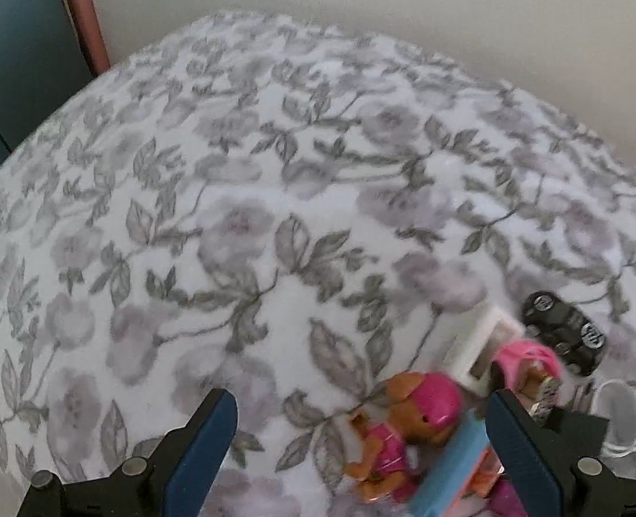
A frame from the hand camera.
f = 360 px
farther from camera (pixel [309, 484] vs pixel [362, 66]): pixel [362, 66]
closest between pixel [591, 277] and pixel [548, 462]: pixel [548, 462]
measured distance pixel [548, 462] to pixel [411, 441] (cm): 11.9
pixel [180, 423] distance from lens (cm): 20.1
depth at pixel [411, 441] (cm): 16.8
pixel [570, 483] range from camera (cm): 5.2
